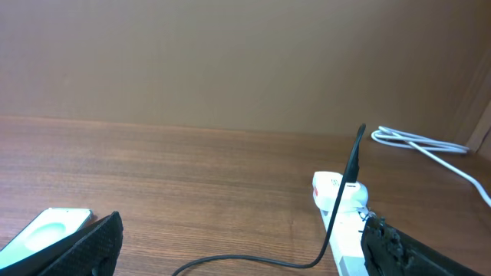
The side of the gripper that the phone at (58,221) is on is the left.
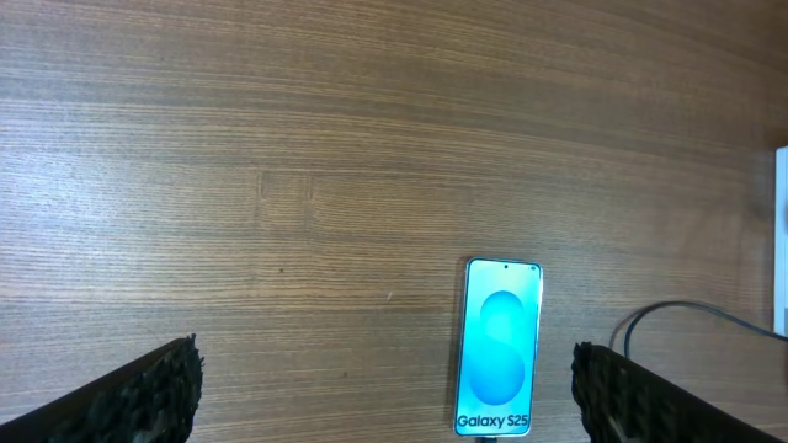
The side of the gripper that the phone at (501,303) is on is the right.
